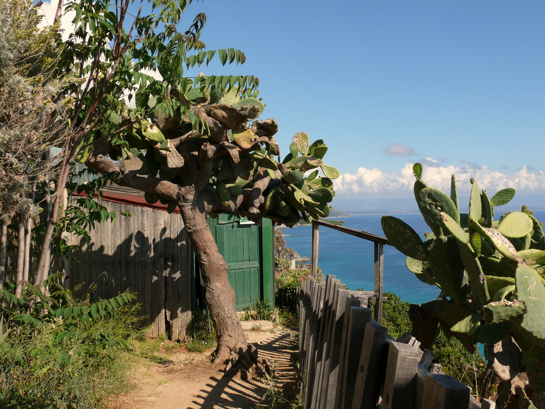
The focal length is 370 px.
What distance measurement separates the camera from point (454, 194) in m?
2.03

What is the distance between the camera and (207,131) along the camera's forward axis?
4.20 metres

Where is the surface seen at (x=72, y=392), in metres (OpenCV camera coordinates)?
(-1.58, 1.48, 2.91)

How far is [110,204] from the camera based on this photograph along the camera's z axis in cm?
615

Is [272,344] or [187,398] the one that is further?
[272,344]

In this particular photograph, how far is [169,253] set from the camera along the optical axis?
20.4ft

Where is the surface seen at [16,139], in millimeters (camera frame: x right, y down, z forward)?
(-1900, -484, 2740)

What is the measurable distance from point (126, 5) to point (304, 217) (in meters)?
3.52

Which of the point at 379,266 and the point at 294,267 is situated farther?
the point at 294,267

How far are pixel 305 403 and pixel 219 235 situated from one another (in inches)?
183

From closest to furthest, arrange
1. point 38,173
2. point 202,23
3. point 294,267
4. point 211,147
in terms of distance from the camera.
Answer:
1. point 38,173
2. point 202,23
3. point 211,147
4. point 294,267

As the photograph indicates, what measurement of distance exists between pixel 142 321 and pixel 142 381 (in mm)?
1977

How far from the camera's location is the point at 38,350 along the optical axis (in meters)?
2.92

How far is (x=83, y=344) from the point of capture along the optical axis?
131 inches

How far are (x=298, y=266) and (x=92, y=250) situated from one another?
39.4ft

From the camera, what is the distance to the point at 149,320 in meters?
6.11

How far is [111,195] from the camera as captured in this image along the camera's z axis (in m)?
6.21

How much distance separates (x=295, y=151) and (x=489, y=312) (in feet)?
12.7

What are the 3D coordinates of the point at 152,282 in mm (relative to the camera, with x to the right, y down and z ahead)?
(-2001, 1293, 6145)

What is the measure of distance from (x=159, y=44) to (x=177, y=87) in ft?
1.83

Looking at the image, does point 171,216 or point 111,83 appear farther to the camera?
point 171,216

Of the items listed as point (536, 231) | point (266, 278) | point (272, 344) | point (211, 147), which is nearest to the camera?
point (536, 231)

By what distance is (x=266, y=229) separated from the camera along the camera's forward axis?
755cm
